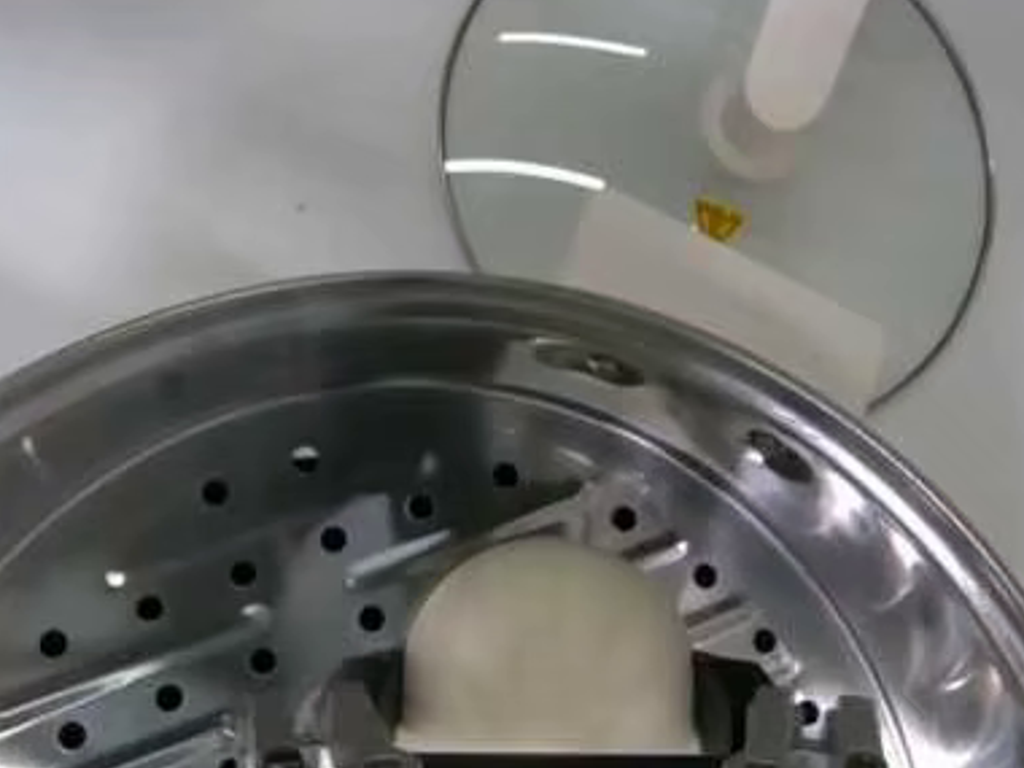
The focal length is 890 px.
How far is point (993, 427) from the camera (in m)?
0.429
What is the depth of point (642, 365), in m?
0.187
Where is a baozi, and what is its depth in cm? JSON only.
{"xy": [540, 650], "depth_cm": 22.6}
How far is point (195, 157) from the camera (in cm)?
40.1
